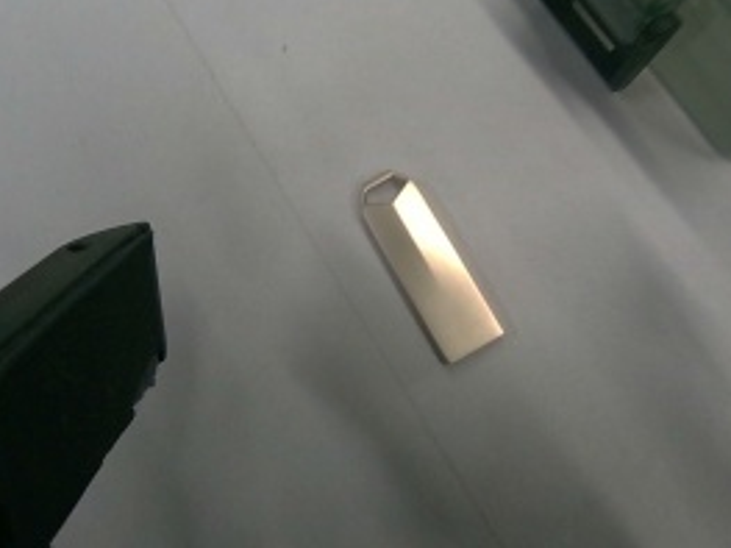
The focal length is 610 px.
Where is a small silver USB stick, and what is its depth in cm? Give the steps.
Location: (432, 265)
Edges: (375, 178), (475, 349)
Span in the image = sqrt((475 - 375)^2 + (349 - 178)^2) = 198 px
Real span: about 3.9 cm
Depth = focal length * real span / span in the image = 610 * 3.9 / 198 = 12.0 cm
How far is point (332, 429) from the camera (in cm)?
11.7
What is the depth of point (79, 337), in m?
0.07
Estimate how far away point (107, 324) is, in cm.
7.6
